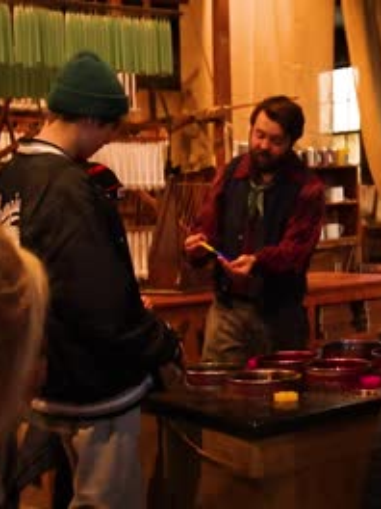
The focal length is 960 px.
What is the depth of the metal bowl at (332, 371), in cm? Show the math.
Edge pixels: (304, 370), (368, 370)
Physical size: about 17.3 cm
Size in pixels = 368 - 304 = 64 px
Distance from the camera = focal length * physical size / size in pixels = 960 * 17.3 / 64 = 259.5 cm
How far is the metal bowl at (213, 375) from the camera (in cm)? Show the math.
Edge pixels: (186, 366), (241, 369)
Physical size: about 15.3 cm
Size in pixels = sqrt((241 - 186)^2 + (369 - 366)^2) = 55 px
Distance from the camera = focal length * physical size / size in pixels = 960 * 15.3 / 55 = 267.1 cm
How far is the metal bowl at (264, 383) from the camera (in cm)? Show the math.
Edge pixels: (225, 385), (301, 378)
Physical size: about 20.4 cm
Size in pixels = sqrt((301 - 225)^2 + (385 - 378)^2) = 76 px
Distance from the camera = focal length * physical size / size in pixels = 960 * 20.4 / 76 = 257.7 cm
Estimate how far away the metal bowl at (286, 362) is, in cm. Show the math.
Edge pixels: (248, 360), (312, 360)
Physical size: about 18.9 cm
Size in pixels = 312 - 248 = 64 px
Distance from the camera = focal length * physical size / size in pixels = 960 * 18.9 / 64 = 283.5 cm
